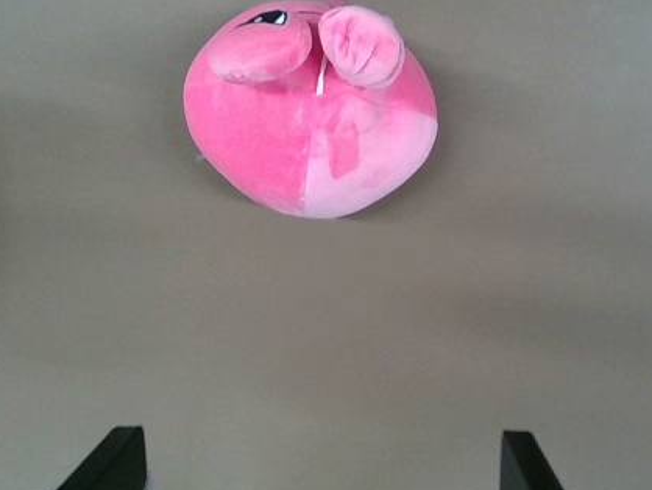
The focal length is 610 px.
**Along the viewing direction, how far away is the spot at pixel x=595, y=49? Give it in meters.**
0.488

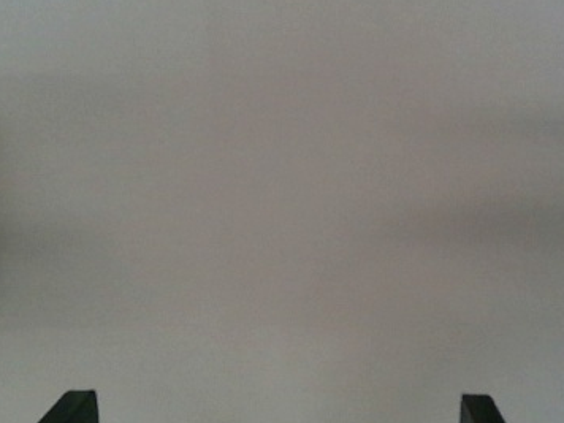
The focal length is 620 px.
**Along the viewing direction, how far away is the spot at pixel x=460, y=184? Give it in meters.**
0.574

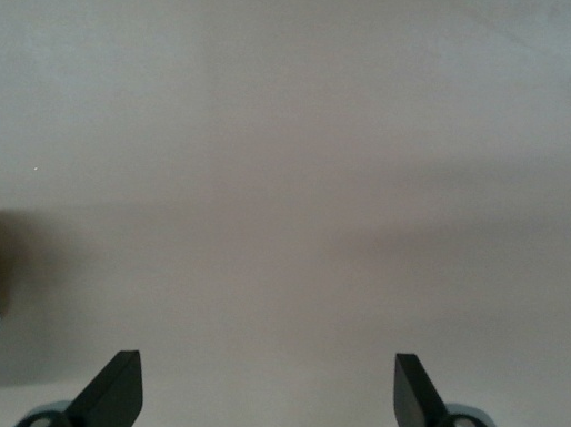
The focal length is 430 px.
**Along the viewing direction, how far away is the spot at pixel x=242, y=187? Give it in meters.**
0.563

